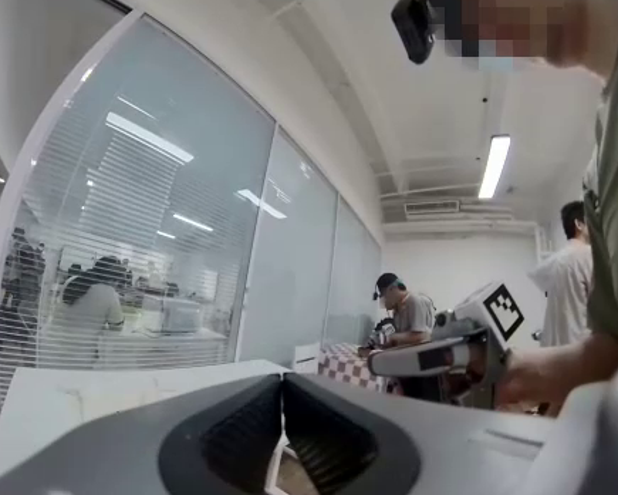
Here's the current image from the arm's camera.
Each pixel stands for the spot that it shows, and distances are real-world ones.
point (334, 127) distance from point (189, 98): 1.8 metres
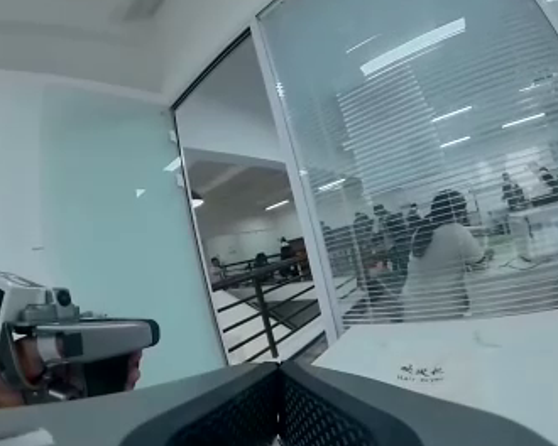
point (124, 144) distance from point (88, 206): 0.5 metres
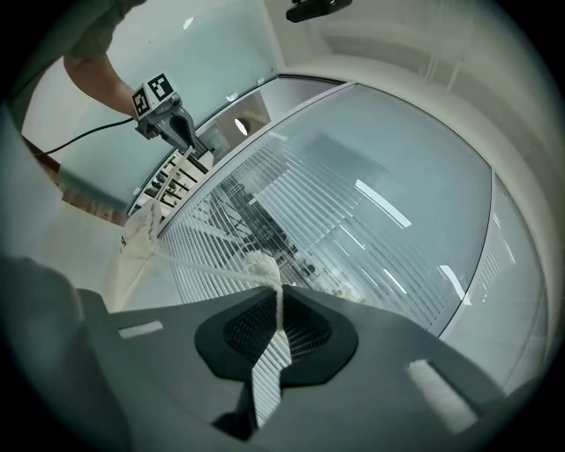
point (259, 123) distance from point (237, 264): 1.7 metres
